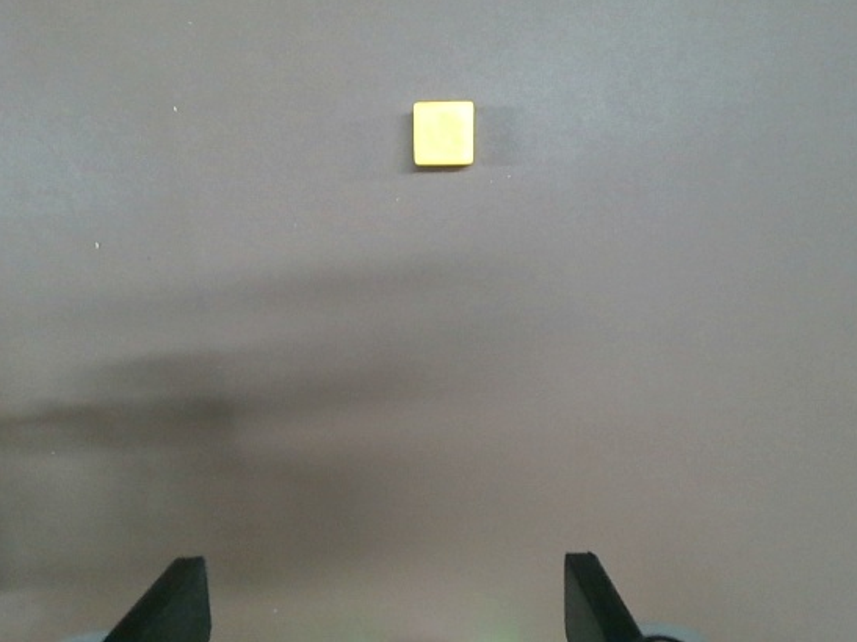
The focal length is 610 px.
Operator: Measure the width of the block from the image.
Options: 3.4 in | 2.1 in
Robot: 2.1 in
